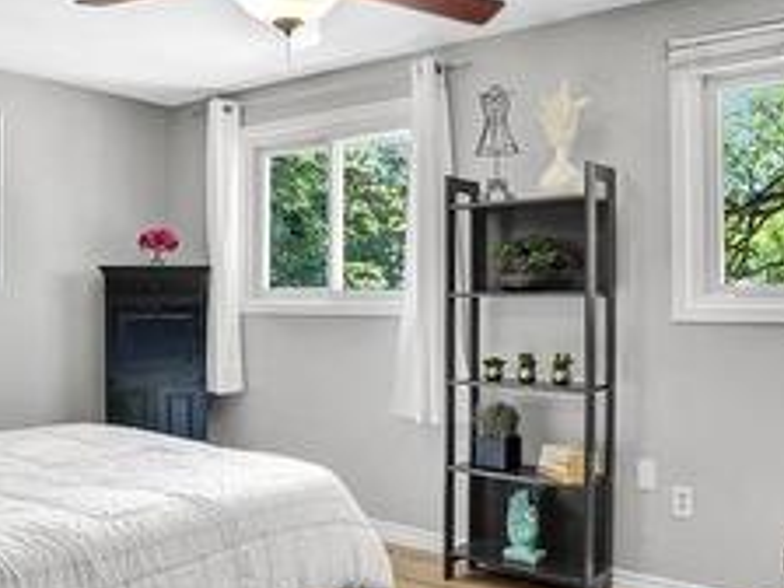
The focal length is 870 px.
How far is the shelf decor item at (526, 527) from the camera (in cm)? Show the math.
Edge pixels: (524, 486), (524, 566)
Actual span: about 32.9 cm
Apparent span = 566 - 486 = 80 px
Distance = focal length * actual span / apparent span = 870 * 32.9 / 80 = 357.8 cm
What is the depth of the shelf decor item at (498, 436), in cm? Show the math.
Edge pixels: (499, 400), (498, 471)
Actual span: about 29.6 cm
Apparent span = sqrt((499 - 498)^2 + (471 - 400)^2) = 71 px
Distance = focal length * actual span / apparent span = 870 * 29.6 / 71 = 362.7 cm
